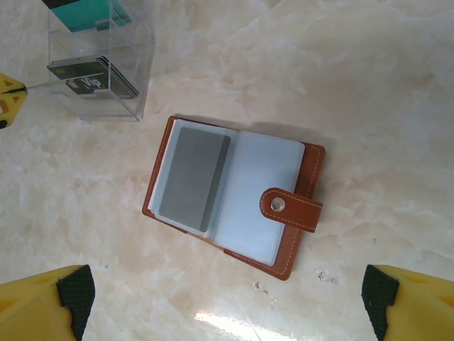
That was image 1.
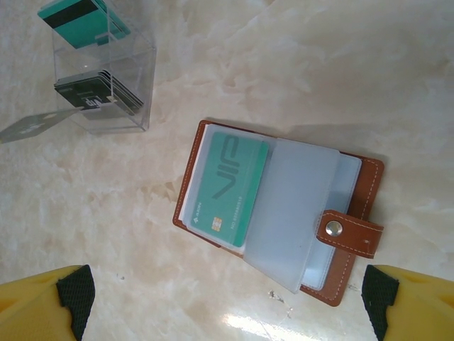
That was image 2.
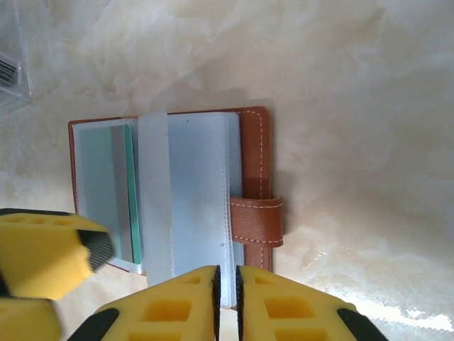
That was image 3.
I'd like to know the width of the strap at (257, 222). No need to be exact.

23 mm

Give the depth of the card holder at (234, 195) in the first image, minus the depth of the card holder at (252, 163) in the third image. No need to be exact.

100 mm

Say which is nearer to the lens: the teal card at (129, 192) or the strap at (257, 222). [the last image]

the strap

